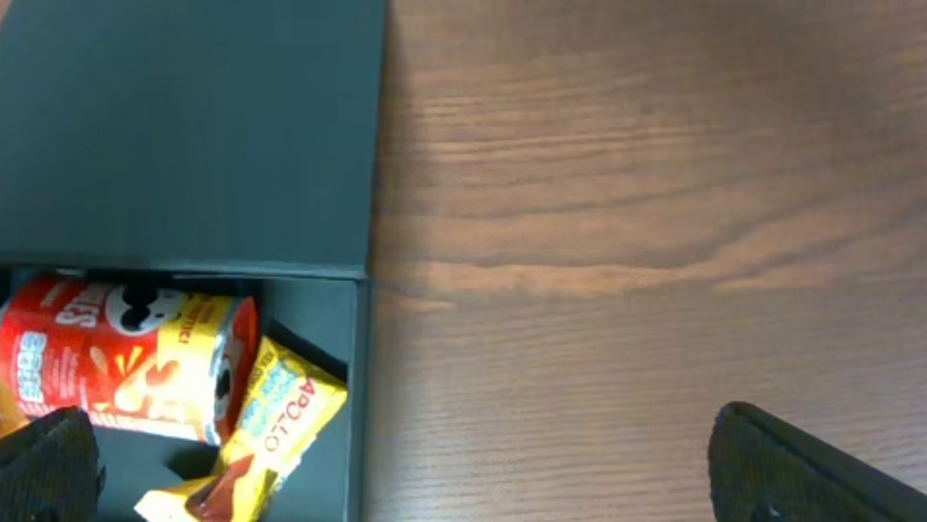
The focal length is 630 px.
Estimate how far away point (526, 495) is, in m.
0.330
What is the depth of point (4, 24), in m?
0.331
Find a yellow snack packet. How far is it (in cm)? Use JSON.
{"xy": [207, 511], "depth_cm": 30.3}
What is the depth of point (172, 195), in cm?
27.6
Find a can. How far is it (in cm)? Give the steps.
Position in the image: (133, 351)
Opposite edges: (109, 425), (131, 283)
Span in the image = sqrt((131 - 109)^2 + (425 - 283)^2) = 144 px
Actual span: about 6.3 cm
Distance = focal length * actual span / span in the image = 630 * 6.3 / 144 = 27.6 cm
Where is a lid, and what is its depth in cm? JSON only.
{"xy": [162, 131], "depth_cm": 29.4}
